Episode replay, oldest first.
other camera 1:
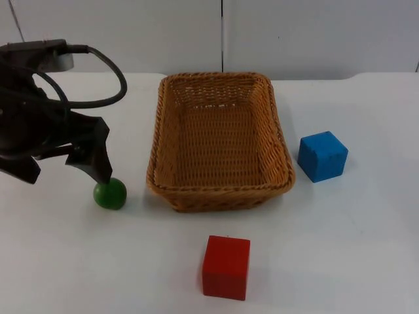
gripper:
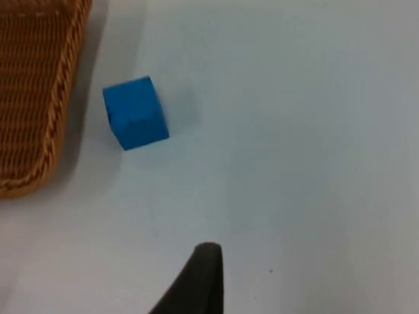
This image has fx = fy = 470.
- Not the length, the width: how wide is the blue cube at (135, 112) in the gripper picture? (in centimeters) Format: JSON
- {"estimate_cm": 5.2}
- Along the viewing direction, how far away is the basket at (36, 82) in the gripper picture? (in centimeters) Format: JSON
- {"estimate_cm": 52.5}
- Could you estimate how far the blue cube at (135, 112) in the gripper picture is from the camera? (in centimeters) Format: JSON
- {"estimate_cm": 45.4}
